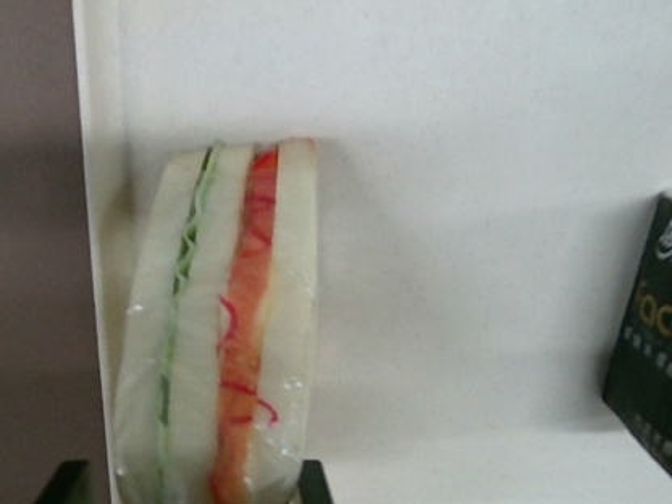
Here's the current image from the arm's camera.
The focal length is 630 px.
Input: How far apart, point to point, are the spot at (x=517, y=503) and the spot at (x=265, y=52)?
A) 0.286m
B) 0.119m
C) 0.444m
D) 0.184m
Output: D) 0.184m
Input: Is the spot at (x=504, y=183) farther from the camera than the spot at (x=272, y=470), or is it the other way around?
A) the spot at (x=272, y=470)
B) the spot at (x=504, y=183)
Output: B) the spot at (x=504, y=183)
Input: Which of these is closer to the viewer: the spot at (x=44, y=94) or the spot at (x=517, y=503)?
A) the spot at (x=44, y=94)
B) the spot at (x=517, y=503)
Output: A) the spot at (x=44, y=94)
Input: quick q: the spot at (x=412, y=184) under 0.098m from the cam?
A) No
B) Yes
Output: A) No
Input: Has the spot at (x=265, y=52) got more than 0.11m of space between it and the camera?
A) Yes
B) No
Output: A) Yes
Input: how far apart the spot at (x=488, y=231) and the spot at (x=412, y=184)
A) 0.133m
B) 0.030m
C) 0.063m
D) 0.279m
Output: B) 0.030m
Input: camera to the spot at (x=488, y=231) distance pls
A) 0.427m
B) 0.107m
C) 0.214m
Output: C) 0.214m
